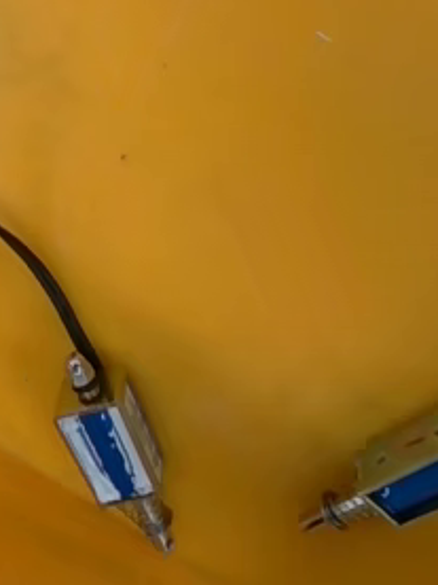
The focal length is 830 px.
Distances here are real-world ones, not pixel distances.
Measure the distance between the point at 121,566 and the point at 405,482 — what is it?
75 millimetres

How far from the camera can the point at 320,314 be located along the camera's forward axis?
17.8 centimetres

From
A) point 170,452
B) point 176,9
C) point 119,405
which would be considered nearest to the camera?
point 176,9

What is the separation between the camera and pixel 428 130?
6.16 inches

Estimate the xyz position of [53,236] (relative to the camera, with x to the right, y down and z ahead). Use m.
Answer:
(-0.035, -0.012, 0.173)

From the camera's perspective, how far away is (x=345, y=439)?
7.64 inches

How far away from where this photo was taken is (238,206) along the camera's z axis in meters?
0.167

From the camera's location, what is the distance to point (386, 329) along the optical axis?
0.179 m

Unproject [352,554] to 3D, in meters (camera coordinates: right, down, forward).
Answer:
(0.034, 0.066, 0.213)

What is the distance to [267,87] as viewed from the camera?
6.07 inches

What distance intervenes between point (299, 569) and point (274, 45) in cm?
13.4

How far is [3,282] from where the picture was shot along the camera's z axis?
0.179 m

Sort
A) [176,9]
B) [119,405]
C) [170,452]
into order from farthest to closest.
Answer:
[170,452] > [119,405] > [176,9]

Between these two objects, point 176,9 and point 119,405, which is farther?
point 119,405

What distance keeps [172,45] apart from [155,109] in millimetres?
13

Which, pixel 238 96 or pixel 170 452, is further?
pixel 170 452

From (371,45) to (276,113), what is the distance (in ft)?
0.068

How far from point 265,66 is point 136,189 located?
0.115 ft

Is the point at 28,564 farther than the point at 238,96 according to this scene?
Yes

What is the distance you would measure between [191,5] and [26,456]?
115 millimetres

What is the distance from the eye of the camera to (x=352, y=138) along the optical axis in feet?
0.518

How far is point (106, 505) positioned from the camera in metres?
0.191

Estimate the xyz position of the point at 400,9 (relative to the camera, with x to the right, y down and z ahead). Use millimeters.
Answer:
(32, -49, 146)
